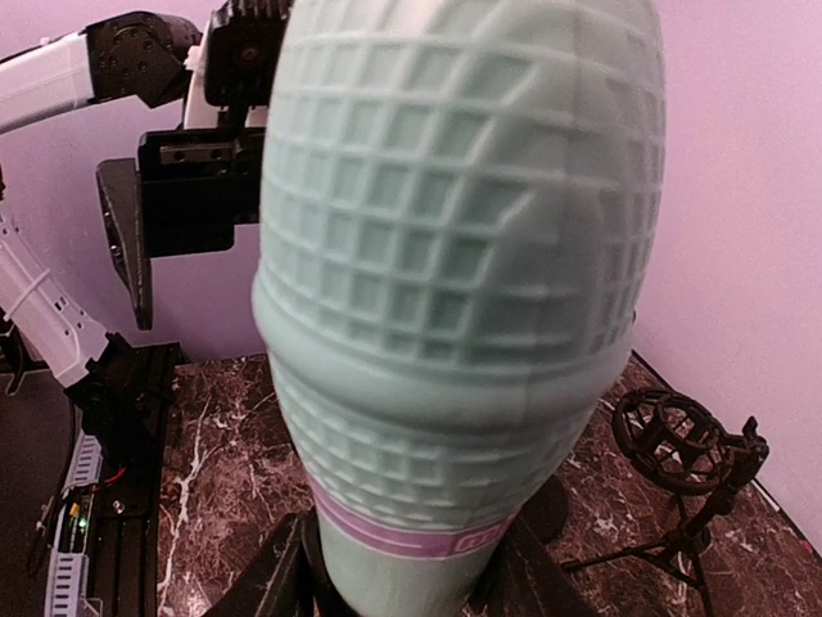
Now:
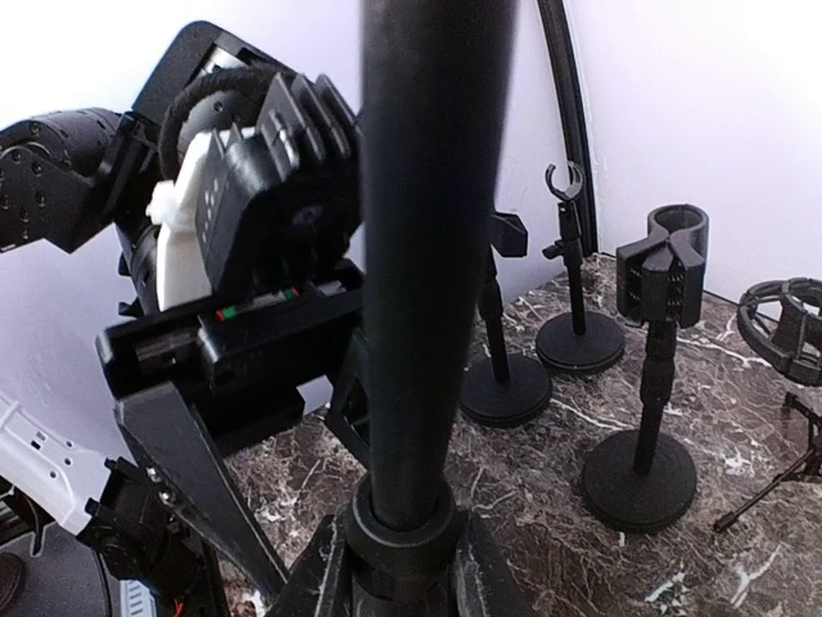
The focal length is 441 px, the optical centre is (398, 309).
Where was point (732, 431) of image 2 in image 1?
[615, 499]
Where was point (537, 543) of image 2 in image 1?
hidden
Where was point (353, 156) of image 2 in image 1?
moved
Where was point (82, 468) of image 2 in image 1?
[89, 333]
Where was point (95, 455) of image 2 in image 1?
[99, 326]
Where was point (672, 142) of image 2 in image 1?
[675, 235]
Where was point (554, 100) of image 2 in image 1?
hidden
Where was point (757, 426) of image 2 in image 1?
[639, 503]
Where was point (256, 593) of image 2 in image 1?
[186, 479]
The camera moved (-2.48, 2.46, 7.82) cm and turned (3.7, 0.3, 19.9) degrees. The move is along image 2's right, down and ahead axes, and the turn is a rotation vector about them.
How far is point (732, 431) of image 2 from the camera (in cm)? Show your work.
Match in image 1: (615, 499)
Lens distortion: too large to triangulate
Estimated depth ~ 34.0 cm
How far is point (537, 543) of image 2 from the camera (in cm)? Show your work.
Match in image 1: hidden, so can't triangulate
Estimated depth ~ 32.4 cm
